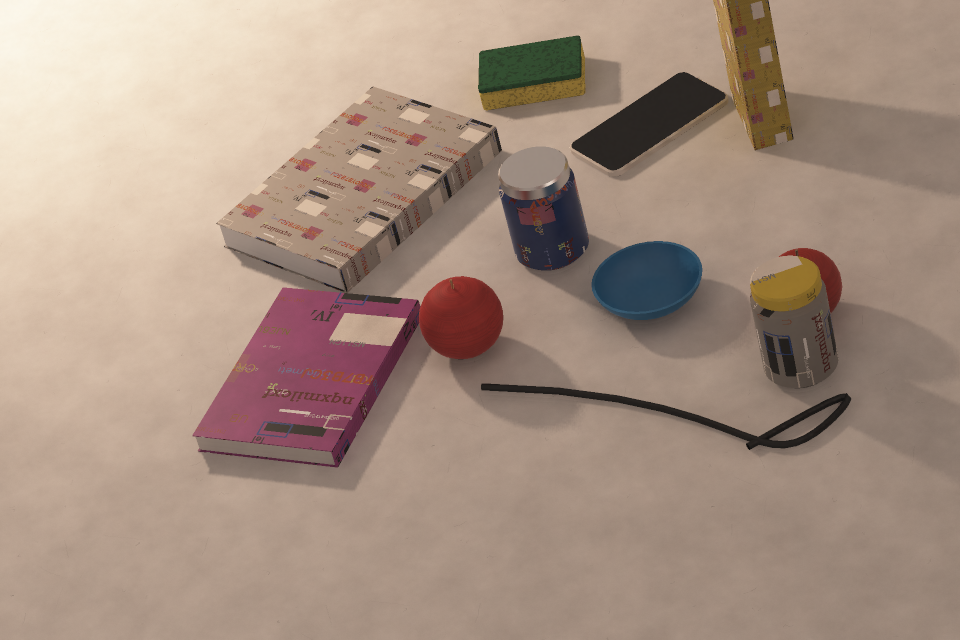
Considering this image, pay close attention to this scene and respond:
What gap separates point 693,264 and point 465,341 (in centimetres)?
23.2

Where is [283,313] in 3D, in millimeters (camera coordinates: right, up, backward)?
(-190, 6, -3133)

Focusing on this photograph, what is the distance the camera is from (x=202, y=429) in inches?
119.09

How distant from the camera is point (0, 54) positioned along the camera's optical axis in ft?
11.904

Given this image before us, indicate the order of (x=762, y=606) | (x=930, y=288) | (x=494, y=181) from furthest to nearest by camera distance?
(x=494, y=181), (x=930, y=288), (x=762, y=606)

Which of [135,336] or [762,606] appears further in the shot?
[135,336]

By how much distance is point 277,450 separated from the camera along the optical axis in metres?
2.994

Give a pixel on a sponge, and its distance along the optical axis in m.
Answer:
[531,73], 3.339 m

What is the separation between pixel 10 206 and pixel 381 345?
54.0cm

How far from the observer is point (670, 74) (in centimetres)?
333.7

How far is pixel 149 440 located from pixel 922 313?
0.732 m

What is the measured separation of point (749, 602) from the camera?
273.6cm

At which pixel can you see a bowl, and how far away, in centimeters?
(647, 280), 308.4 centimeters

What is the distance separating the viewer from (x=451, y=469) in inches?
115.82

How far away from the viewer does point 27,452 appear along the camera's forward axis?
3085 mm

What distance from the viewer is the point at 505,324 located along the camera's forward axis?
3.084m

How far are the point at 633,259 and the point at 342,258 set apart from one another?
289 millimetres

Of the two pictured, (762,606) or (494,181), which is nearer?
(762,606)

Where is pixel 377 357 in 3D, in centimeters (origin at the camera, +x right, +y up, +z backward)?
(-9.6, -3.5, -305.2)
